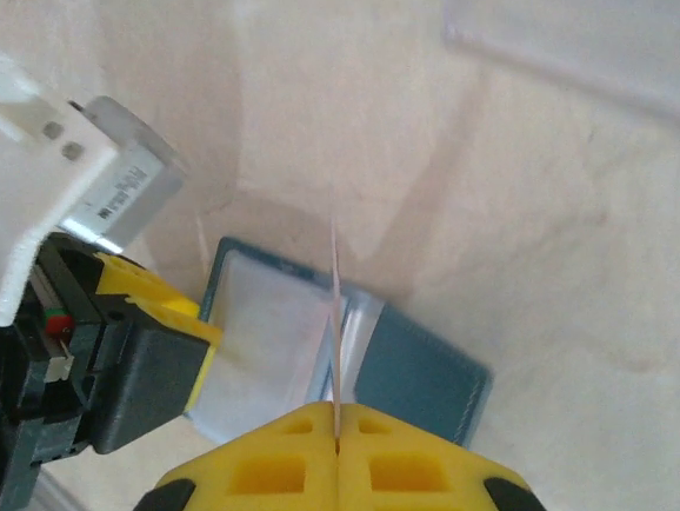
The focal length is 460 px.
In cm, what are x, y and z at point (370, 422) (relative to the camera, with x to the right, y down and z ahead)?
(0.5, 2.9, 8.1)

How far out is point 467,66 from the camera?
0.189m

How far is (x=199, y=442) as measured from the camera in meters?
0.253

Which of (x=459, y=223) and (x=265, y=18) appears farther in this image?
(x=265, y=18)

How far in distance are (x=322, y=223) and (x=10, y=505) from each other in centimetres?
15.5

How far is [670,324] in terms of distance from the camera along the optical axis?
0.529 feet

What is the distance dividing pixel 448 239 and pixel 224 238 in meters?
0.116

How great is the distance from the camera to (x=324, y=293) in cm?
20.8

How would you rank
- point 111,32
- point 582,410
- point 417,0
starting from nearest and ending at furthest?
1. point 582,410
2. point 417,0
3. point 111,32

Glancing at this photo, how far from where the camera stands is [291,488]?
0.071 metres

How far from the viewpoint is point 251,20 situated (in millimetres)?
234

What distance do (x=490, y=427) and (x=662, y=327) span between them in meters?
0.073

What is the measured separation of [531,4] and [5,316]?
21.6 cm

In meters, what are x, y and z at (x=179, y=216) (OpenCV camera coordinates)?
(-0.090, -0.022, 0.257)

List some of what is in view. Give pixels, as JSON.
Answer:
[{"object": "credit card", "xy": [335, 279]}]

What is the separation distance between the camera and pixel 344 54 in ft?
0.696

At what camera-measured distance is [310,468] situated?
6.6 cm

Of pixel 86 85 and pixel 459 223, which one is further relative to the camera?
pixel 86 85
